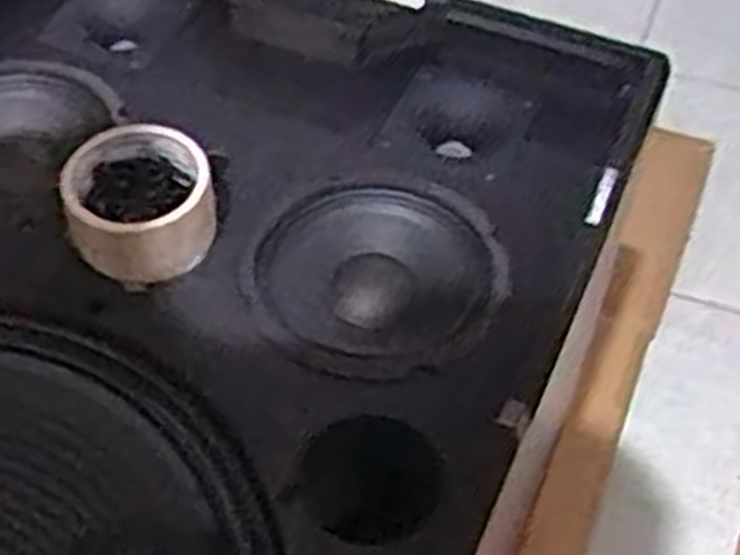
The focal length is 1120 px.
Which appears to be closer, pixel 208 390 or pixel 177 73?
pixel 208 390

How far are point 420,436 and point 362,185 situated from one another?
7.73 inches

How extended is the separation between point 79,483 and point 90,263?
0.142m

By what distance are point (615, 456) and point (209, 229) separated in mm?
657

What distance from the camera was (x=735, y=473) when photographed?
1.183 m

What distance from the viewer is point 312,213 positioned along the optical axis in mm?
717

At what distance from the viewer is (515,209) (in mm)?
723

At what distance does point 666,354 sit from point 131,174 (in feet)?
2.523

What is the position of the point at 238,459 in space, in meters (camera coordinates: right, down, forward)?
(-0.069, 0.096, 0.585)

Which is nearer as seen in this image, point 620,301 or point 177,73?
point 177,73

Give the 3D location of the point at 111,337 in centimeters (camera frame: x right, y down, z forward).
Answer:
(-15.1, 3.5, 65.2)

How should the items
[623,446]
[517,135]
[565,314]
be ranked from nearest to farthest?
[565,314] → [517,135] → [623,446]

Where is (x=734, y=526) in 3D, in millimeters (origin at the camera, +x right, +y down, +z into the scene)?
(373, 255, 1143)

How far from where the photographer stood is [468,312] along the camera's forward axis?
2.208 ft

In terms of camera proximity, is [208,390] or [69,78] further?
[69,78]

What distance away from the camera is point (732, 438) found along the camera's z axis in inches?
47.48

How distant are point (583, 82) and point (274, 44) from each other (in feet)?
0.741

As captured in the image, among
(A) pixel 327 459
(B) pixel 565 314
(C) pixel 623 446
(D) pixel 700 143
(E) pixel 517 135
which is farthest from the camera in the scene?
(D) pixel 700 143

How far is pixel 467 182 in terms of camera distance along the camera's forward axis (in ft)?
2.426

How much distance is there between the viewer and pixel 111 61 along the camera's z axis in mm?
833

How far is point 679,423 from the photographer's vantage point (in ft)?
3.965

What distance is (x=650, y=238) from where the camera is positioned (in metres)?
1.310

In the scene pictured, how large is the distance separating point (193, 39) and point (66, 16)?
10.3 cm
